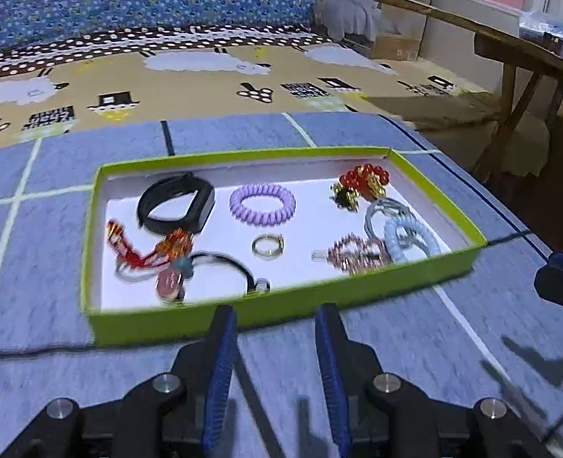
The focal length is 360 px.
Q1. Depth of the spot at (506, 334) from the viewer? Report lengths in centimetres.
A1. 21.8 cm

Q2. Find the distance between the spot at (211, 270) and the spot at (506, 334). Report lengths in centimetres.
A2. 21.8 cm

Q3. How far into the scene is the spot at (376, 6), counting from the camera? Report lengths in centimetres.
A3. 109.4 cm

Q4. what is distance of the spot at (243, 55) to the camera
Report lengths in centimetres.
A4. 100.7 cm

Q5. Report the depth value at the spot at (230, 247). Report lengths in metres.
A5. 0.254 m

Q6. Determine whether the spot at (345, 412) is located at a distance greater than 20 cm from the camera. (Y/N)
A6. N

